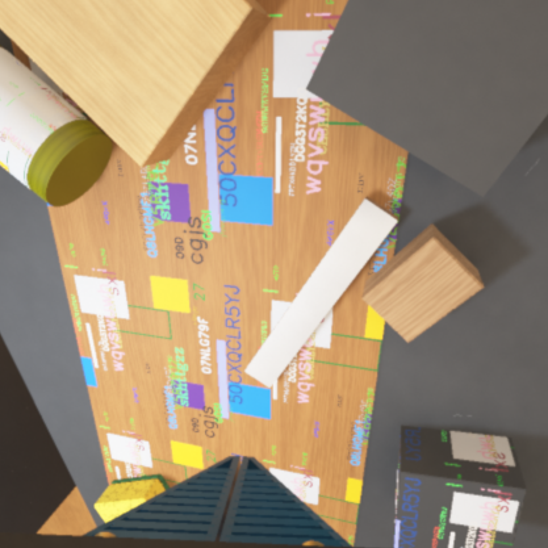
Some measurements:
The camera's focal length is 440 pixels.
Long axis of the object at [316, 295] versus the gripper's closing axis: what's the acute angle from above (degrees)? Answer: 61 deg
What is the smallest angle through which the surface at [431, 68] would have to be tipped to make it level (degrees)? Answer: 0 deg
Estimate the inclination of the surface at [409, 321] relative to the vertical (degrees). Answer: 90 deg
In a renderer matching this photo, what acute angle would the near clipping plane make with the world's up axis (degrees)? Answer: 64 deg
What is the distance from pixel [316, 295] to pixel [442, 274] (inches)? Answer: 4 inches
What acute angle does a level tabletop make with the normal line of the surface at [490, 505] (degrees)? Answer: 90 deg
